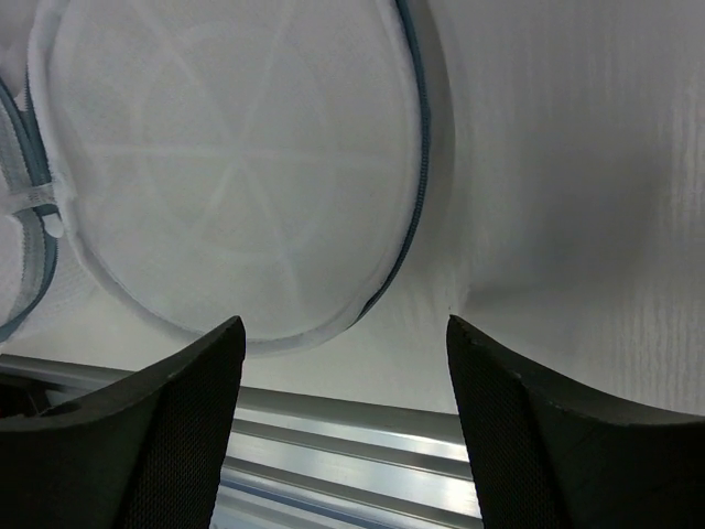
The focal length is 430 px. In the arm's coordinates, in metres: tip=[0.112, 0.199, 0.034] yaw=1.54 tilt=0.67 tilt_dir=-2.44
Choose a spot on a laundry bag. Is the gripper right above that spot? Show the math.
Laundry bag: at (228, 149)
Where the gripper would land: (373, 299)
Error right in the picture ≈ -0.066 m
Error up in the picture ≈ 0.054 m
Picture right, in the arm's axes = (cos(yaw), sin(yaw)) = (cos(1.54), sin(1.54)) = (0.031, 1.000)
Picture up, in the arm's axes = (-sin(yaw), cos(yaw)) = (-1.000, 0.031)
Move = error right × picture right + error up × picture up = -0.066 × (0.031, 1.000) + 0.054 × (-1.000, 0.031) = (-0.056, -0.064) m
Goal = tip + move = (0.112, 0.199) + (-0.056, -0.064) = (0.056, 0.135) m
Length of the move = √((-0.056)² + (-0.064)²) = 0.085 m
Lined up (within 0.02 m)? 0.085 ≥ 0.02, so no
